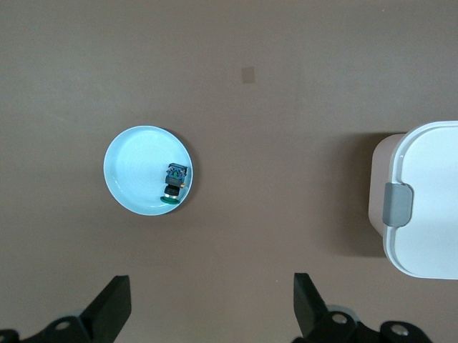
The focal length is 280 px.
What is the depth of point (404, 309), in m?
0.591
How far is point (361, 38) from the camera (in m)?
0.505
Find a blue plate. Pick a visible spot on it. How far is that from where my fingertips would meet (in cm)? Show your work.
Where the fingertips would meet: pixel (213, 279), depth ≈ 16.4 cm
Blue plate: pixel (139, 156), depth ≈ 57.3 cm
Forward = object depth - fingertip depth = 57.3 - 16.4 = 40.9 cm
Right of the fingertips ≈ -18.0 cm
Down from the fingertips ≈ -9.9 cm
Straight-line distance = √(forward² + right² + down²) = √(40.9² + (-18.0)² + (-9.9)²) = 45.8 cm
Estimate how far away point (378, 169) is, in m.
0.484
